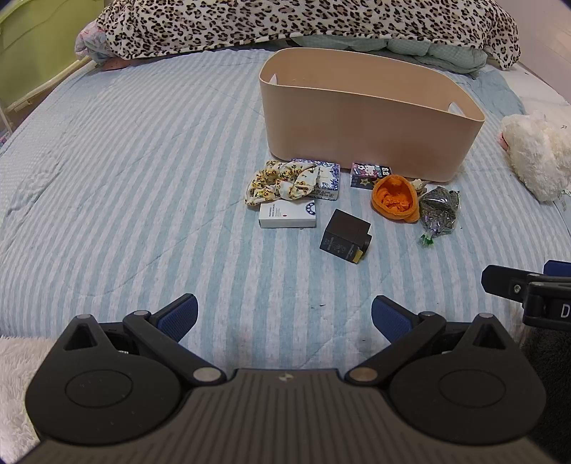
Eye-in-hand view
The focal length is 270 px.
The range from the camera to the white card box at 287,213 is 11.0 inches.
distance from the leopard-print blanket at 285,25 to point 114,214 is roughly 25.9 inches
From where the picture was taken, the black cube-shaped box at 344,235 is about 9.7 inches away.
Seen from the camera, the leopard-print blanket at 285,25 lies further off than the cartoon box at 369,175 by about 10.7 inches.
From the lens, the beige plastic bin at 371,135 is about 11.1 inches away.
